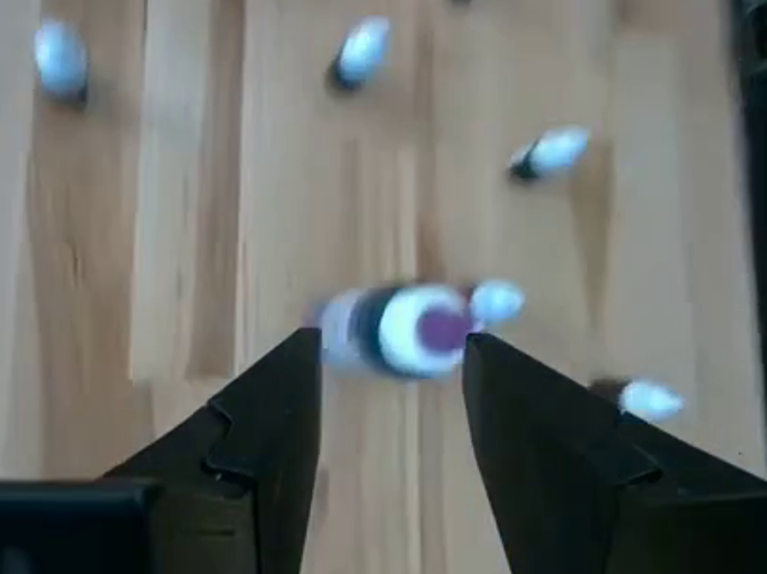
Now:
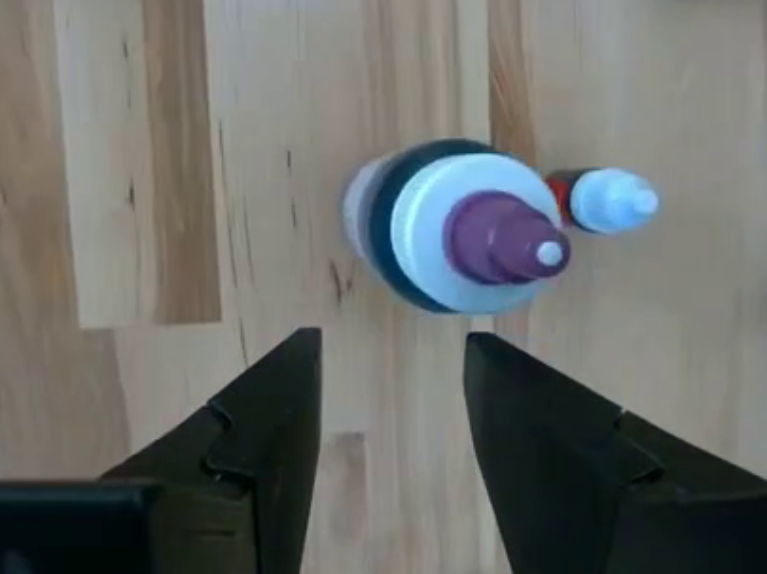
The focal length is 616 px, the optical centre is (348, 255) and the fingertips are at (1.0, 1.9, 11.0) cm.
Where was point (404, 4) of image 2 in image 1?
[367, 182]
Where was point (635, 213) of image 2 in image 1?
[509, 310]
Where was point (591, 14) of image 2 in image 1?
[475, 198]
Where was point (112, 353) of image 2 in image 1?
[149, 403]
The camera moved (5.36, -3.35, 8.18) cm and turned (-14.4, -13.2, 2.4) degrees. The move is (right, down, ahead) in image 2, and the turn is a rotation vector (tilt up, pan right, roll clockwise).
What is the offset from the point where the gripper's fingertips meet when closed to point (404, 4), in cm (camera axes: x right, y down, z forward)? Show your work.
Same point in image 1: (367, 182)
Lens distortion: small
With the camera's turn undone = (367, 182) rotated by (14.4, 13.2, -2.4) degrees = (513, 6)
Shift in x = 513 − 404 = 109 px
Pixels from centre = 513 − 348 = 165 px
Depth = (focal length × move right − pixels from centre × move ahead) / shift = (616 × 5.36 − 165 × 8.18) / 109 = (3301.76 − 1349.7) / 109 = 1952.06 / 109 = 17.9 cm
Right of the camera = (x − centre x) × depth / focal length = (404 − 348) × 17.9 / 616 = 1.6 cm
Down from the camera = (y − centre y) × depth / focal length = (4 − 255) × 17.9 / 616 = -7.3 cm
From the fingertips = (right, down, depth) − fingertips = (1.6, -7.3, 17.9) − (1.0, 1.9, 11.0) = (0.6, -9.2, 6.9) cm
Between the fingers? no
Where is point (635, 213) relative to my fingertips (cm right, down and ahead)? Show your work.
Same point in image 1: (509, 310)
Lens distortion: small
With the camera's turn undone = (509, 310) rotated by (14.4, 13.2, -2.4) degrees = (676, 140)
Shift in y = 140 − 213 = -73 px
Pixels from centre = 140 − 255 = -115 px
Depth = (focal length × move down − pixels from centre × move ahead) / shift = (616 × (-3.35) − (-115) × 8.18) / (-73) = (-2063.6 − (-940.7)) / (-73) = -1122.9 / (-73) = 15.4 cm
Right of the camera = (x − centre x) × depth / focal length = (635 − 348) × 15.4 / 616 = 7.2 cm
Down from the camera = (y − centre y) × depth / focal length = (213 − 255) × 15.4 / 616 = -1.1 cm
From the fingertips = (right, down, depth) − fingertips = (7.2, -1.1, 15.4) − (1.0, 1.9, 11.0) = (6.2, -3.0, 4.4) cm
Between the fingers? no
